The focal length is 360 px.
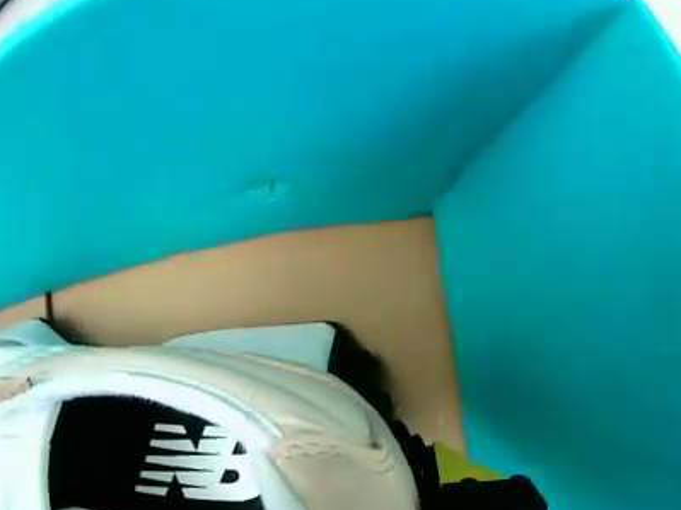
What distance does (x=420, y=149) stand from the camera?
100 millimetres

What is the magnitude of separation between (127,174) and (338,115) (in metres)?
0.056

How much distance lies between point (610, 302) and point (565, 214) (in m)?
0.022

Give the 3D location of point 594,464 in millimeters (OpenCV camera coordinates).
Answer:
(59, 48, 58)

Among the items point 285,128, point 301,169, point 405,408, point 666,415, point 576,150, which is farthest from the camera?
point 405,408

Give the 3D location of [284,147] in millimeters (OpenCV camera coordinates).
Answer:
(-15, -28, 90)

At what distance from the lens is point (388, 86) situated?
70 mm

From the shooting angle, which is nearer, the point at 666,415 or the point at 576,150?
the point at 666,415

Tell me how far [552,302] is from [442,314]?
81mm

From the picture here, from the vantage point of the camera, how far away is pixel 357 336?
153mm

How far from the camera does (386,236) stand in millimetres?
162

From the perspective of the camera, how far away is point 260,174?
0.102 m

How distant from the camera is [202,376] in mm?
73

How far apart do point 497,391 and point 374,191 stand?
8.4 cm

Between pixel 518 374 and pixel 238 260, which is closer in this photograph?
pixel 518 374

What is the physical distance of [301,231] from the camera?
161 millimetres

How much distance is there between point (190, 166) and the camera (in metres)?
0.088
